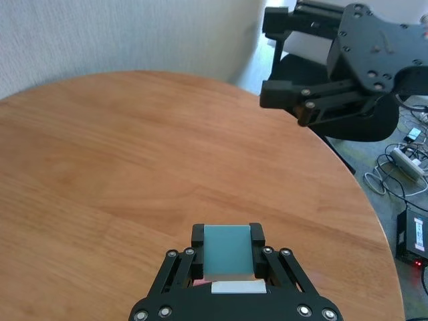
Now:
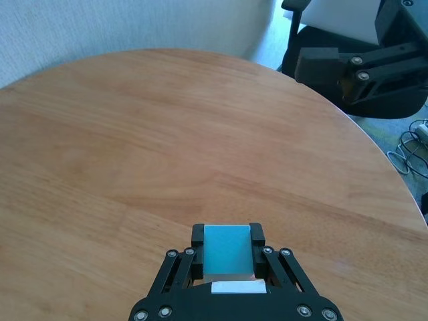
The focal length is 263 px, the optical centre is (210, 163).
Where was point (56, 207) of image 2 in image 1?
[43, 216]
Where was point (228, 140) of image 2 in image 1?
[209, 156]
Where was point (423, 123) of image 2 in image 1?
[397, 147]
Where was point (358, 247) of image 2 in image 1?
[325, 255]
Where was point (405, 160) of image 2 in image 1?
[382, 181]
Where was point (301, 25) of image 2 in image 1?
[283, 53]
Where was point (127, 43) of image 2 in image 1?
[118, 64]
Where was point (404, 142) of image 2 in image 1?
[381, 164]
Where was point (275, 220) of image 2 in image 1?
hidden
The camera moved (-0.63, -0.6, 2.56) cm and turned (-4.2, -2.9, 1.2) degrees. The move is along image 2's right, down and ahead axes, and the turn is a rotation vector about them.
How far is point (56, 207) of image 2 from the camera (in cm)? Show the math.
Same point in image 1: (43, 216)
Lens distortion: small
With the camera's turn undone = (43, 216) rotated by (4.2, 2.9, -1.2) degrees = (64, 198)
Shift in y = 198 − 207 = -9 px, too small to triangulate
Depth ≈ 27.4 cm
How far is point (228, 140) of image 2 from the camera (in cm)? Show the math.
Same point in image 1: (209, 156)
Lens distortion: small
With the camera's turn undone = (209, 156) rotated by (4.2, 2.9, -1.2) degrees = (222, 136)
Shift in x = 222 − 228 = -6 px, too small to triangulate
Depth ≈ 33.8 cm
